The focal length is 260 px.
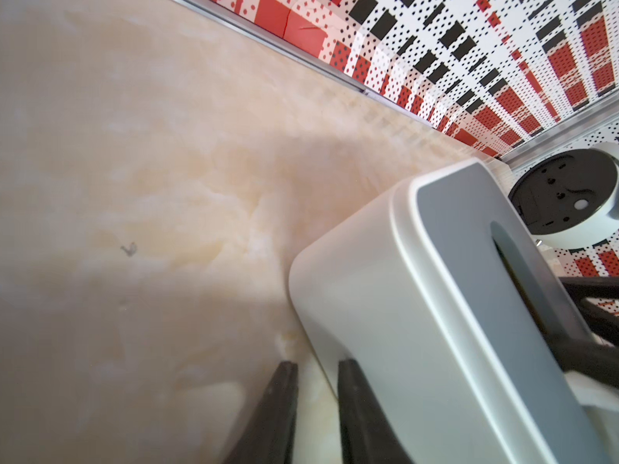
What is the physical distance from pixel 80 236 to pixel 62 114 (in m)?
0.043

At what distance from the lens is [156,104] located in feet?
0.372

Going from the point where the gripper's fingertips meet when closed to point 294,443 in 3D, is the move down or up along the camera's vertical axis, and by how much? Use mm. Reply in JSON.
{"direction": "down", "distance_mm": 21}

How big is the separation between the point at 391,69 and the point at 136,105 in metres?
0.285

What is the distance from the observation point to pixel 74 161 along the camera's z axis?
8.8cm

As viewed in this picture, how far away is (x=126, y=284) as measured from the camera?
8.3 cm

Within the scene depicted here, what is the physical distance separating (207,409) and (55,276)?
57 millimetres

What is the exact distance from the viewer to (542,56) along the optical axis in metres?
0.334

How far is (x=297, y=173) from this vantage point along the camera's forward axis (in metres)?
0.149

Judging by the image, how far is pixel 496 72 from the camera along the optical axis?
1.121ft

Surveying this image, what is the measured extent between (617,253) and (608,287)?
52.1 cm

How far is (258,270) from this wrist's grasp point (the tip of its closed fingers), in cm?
4.5

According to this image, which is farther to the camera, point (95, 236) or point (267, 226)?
point (267, 226)

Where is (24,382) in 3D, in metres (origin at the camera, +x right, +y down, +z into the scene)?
(-0.069, 0.034, 0.065)

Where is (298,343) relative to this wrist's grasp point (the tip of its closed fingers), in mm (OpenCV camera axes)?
(-7, -6, 14)

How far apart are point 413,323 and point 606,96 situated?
0.658m

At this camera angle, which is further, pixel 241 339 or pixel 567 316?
pixel 567 316

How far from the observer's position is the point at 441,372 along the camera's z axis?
7.1 cm

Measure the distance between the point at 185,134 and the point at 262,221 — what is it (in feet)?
0.162

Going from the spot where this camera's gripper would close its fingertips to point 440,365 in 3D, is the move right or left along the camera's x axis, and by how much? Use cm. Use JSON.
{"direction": "right", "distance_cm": 3.4}

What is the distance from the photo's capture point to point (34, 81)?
9.0 centimetres

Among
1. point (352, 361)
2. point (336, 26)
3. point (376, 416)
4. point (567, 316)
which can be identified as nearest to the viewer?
point (376, 416)

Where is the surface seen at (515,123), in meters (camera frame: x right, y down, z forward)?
(0.364, -0.181, 0.452)

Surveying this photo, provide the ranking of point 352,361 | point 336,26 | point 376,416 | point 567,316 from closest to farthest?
point 376,416, point 352,361, point 567,316, point 336,26

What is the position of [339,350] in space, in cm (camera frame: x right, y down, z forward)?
(1.1, 4.2, 9.9)

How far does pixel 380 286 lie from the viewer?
77 millimetres
